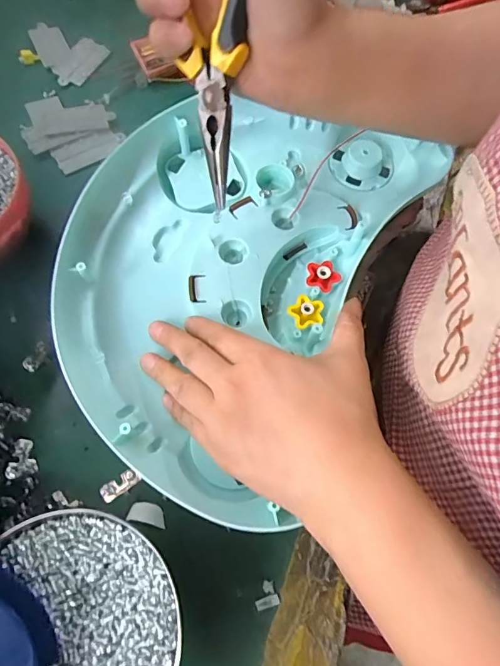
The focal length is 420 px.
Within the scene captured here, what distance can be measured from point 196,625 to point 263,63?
32.9 cm

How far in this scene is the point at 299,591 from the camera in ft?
0.900

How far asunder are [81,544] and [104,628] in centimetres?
4.5

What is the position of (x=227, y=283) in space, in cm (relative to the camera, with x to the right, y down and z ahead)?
(-1.6, -3.6, 30.6)

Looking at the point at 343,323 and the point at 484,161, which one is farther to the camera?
the point at 343,323

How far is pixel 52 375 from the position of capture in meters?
0.320

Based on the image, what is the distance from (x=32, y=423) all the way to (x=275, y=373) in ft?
0.646

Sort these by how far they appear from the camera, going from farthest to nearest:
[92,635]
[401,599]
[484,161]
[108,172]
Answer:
[108,172] > [92,635] > [484,161] > [401,599]

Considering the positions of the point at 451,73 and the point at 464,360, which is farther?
the point at 451,73

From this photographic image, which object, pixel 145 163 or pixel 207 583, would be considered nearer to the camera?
pixel 207 583

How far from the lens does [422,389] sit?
22.6cm

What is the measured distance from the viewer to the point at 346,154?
0.346m

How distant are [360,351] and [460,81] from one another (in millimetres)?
180

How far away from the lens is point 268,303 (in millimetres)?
322

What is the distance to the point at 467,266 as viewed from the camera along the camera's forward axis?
20.7cm

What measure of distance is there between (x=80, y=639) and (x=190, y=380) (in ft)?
0.484

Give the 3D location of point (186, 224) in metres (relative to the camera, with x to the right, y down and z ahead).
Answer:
(-0.049, -0.084, 0.327)

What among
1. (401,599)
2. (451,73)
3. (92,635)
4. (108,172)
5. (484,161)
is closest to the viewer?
(401,599)

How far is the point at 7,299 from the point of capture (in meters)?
0.331

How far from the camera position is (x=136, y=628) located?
225 mm

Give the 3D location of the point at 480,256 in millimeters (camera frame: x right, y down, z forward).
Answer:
(106, -35, 194)

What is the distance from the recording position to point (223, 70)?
22.7 cm

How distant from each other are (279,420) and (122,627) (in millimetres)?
142
